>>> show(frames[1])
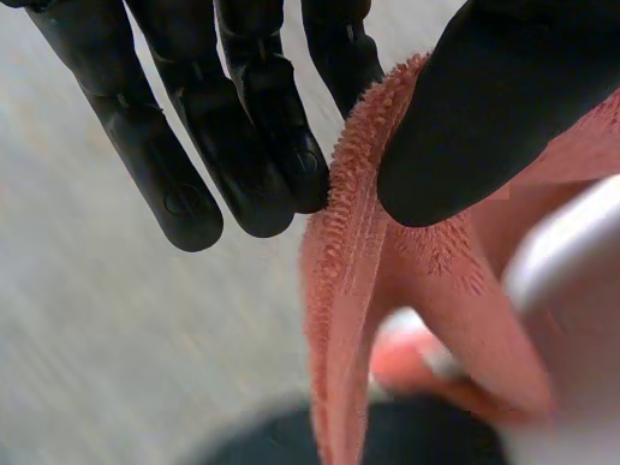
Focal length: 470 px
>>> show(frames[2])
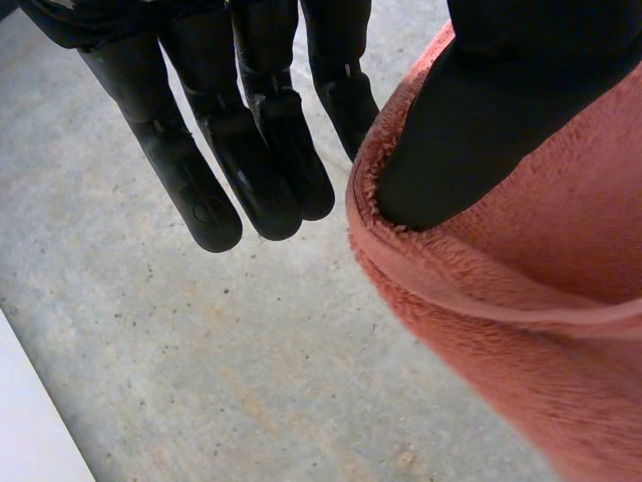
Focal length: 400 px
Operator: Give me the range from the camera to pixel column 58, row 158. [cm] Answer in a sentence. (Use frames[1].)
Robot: It's about 54.3 centimetres away.
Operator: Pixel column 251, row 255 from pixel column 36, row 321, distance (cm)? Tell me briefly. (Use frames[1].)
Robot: Roughly 25.3 centimetres.
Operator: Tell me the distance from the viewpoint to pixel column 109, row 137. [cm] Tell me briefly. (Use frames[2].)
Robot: Somewhere near 76.7 centimetres.
